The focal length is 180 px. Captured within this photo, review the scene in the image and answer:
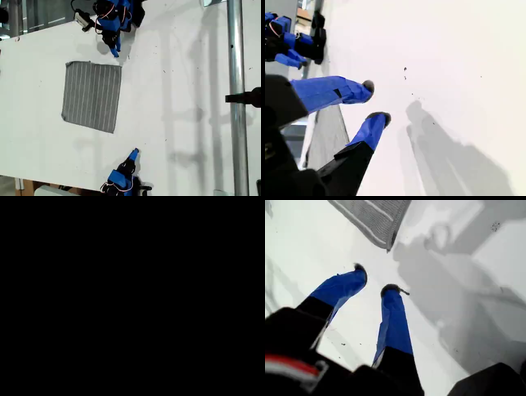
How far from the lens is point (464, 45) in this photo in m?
0.116

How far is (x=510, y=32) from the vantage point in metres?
0.092

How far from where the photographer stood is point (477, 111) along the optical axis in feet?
0.334

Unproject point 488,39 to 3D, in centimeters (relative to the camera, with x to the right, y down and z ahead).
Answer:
(5.1, -3.2, 10.2)

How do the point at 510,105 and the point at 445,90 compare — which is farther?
the point at 445,90

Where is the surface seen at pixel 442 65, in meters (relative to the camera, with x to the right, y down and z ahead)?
(0.032, -0.022, 0.127)

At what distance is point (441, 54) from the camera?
130 mm

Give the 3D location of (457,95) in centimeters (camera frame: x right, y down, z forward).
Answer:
(3.7, -0.1, 11.3)

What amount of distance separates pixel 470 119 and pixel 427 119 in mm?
33

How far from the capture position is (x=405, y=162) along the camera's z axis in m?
0.145

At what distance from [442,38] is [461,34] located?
0.015 m

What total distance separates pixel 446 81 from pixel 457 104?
0.018 metres

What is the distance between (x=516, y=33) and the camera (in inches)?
3.52

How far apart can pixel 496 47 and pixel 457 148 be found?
6.0 cm

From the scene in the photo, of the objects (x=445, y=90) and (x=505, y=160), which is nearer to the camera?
(x=505, y=160)

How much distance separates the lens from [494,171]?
0.090 metres

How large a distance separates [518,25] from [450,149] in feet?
0.246

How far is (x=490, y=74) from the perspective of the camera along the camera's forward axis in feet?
0.325

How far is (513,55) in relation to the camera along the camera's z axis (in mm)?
90
